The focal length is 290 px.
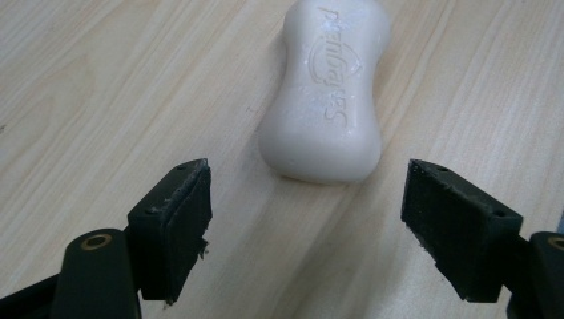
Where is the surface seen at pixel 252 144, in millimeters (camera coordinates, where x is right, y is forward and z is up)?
(-15, 146, 8)

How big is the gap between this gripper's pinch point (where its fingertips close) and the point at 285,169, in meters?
0.011

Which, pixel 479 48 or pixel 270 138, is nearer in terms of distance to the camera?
pixel 270 138

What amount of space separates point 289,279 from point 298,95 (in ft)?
0.263

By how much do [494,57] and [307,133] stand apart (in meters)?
0.116

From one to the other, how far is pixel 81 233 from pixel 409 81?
0.181 m

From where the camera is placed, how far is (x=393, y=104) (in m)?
0.147

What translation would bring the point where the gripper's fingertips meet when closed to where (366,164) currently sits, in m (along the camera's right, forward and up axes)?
(0.024, 0.002, 0.006)

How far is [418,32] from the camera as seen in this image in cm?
15.8

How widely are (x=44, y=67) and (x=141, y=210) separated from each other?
160mm

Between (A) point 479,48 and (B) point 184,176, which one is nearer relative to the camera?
(B) point 184,176

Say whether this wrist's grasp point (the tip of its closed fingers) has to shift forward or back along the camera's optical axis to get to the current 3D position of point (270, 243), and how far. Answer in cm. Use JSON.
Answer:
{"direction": "forward", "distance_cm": 1.9}

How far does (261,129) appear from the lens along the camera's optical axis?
12.4 cm

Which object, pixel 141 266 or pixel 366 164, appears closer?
pixel 141 266

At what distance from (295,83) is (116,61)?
11.4 cm

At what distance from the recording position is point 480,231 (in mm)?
66

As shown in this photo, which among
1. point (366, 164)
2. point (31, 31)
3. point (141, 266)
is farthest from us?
point (31, 31)

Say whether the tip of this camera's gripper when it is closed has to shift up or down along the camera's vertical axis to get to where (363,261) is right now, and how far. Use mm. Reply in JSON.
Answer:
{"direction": "down", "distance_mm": 38}

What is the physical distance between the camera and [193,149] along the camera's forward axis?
0.147 meters

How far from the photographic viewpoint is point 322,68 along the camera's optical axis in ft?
0.393

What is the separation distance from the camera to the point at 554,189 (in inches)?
5.13

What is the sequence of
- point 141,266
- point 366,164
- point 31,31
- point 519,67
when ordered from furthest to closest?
point 31,31 > point 519,67 > point 366,164 > point 141,266

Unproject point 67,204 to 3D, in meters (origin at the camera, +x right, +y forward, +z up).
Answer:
(-0.108, 0.144, -0.022)

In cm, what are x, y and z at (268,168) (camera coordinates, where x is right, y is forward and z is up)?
(-0.7, 14.2, -0.4)

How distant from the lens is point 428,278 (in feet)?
0.406

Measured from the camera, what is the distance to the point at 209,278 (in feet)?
0.427

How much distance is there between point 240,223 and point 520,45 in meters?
0.172
